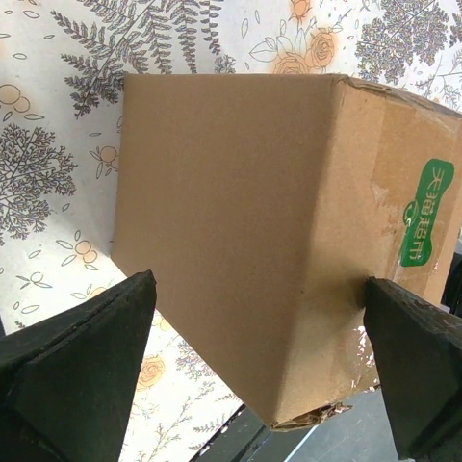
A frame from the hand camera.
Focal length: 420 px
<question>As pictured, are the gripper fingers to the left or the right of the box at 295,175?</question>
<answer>Left.</answer>
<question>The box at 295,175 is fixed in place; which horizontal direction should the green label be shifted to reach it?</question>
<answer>Left.</answer>
